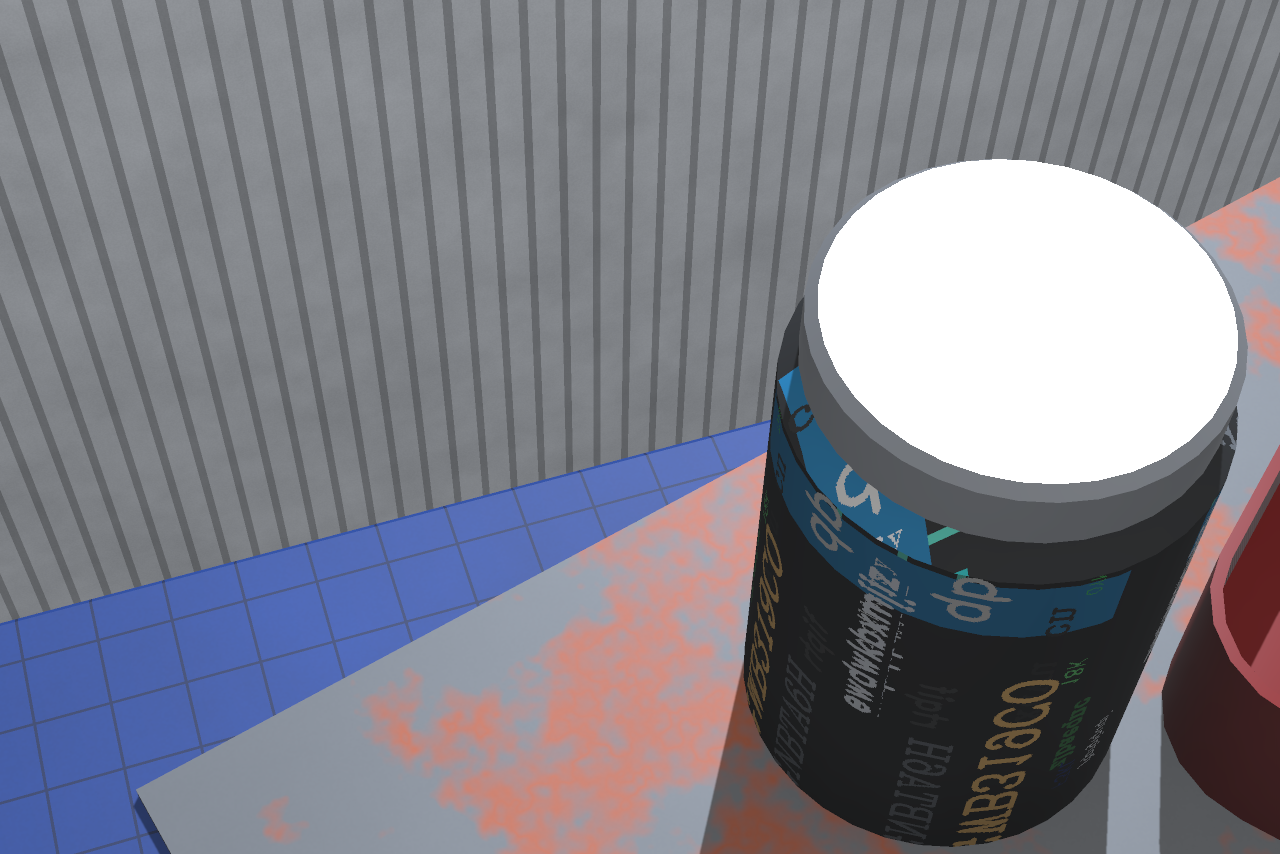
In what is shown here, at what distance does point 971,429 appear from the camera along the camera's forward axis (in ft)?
1.00

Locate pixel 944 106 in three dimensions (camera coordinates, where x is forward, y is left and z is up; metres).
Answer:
(0.964, -0.145, 0.152)

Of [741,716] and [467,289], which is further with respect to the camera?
[467,289]

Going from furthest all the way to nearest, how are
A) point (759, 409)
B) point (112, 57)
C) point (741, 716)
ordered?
point (759, 409) > point (112, 57) > point (741, 716)

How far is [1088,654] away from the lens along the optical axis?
336 mm

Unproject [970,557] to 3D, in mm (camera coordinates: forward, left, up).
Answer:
(313, -51, -20)

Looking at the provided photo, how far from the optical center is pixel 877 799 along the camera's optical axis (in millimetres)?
381

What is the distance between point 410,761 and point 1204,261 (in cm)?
18.4

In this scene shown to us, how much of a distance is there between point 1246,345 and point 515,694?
169 millimetres

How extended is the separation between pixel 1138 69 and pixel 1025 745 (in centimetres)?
69.5

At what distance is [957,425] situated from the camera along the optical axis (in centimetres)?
30.6

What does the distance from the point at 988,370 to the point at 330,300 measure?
2.131 feet

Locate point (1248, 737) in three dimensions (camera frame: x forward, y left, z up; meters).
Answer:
(0.382, -0.115, -0.059)

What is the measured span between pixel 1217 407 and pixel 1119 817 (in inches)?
4.82

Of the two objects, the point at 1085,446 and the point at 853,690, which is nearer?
the point at 1085,446

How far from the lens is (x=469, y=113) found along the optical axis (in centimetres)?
86.5

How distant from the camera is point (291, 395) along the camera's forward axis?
0.97m

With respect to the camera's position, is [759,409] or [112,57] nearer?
[112,57]

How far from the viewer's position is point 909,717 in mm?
353

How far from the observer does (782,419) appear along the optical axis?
0.33 m

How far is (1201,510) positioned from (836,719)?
0.08 m

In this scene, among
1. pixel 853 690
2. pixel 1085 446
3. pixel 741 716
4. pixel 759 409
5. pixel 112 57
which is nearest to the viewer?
pixel 1085 446

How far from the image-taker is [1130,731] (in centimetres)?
41.3
